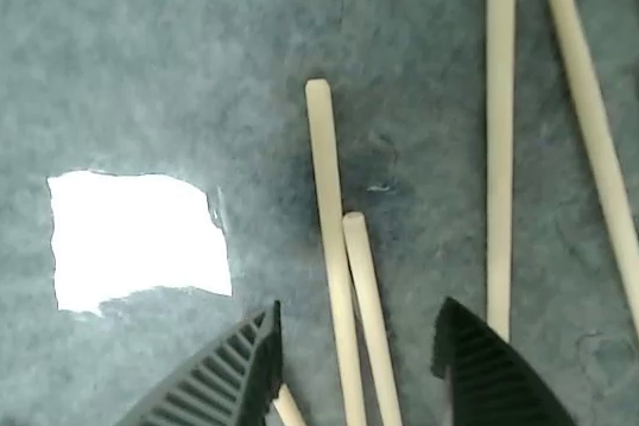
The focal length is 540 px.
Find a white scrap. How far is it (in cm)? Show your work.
Location: (135, 239)
Edge pixels: (51, 245), (224, 233)
Size in the image = sqrt((224 - 51)^2 + (245 - 233)^2) = 173 px
Real size: about 4.4 cm
Depth = focal length * real size / size in the image = 540 * 4.4 / 173 = 13.7 cm
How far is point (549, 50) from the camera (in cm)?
11.2
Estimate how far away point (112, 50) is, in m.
0.11
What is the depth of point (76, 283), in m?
0.14
